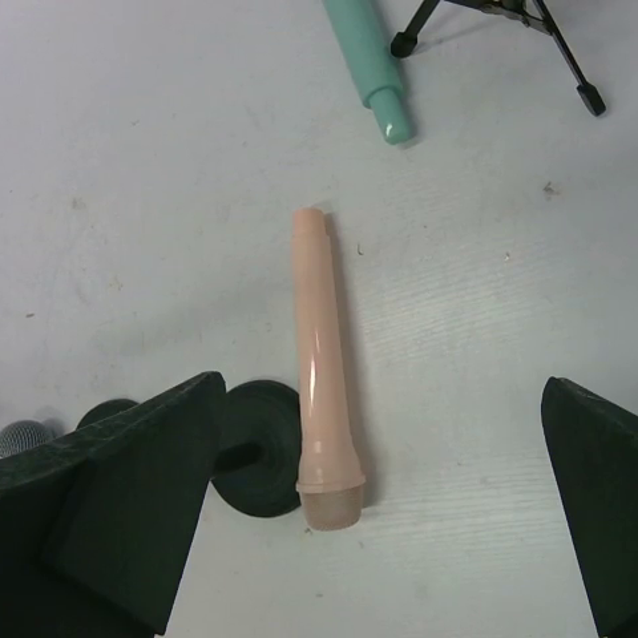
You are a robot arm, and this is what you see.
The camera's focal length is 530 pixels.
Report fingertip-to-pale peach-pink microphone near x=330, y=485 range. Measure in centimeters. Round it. Something like 23 cm.
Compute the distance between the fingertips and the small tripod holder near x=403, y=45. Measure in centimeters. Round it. 31 cm.
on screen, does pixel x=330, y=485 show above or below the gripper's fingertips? In the picture, pixel x=330, y=485 is below the gripper's fingertips.
